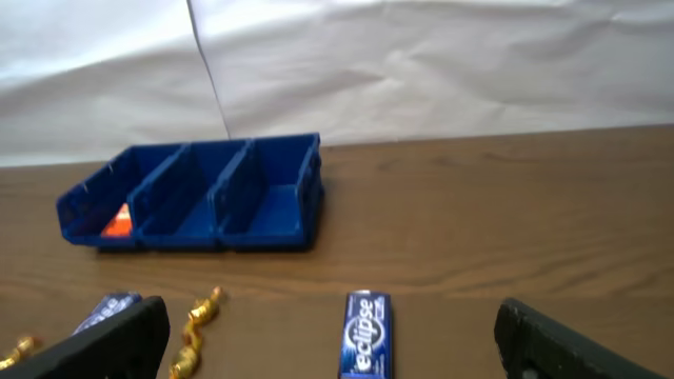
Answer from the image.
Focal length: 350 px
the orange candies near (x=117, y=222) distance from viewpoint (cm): 44.2
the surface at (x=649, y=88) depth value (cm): 50.6
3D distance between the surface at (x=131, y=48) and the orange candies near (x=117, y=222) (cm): 30.6
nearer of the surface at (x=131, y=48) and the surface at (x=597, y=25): surface at (x=597, y=25)
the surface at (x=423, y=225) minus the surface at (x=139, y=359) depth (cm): 32.4
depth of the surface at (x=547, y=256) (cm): 34.6
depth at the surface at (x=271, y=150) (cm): 48.8
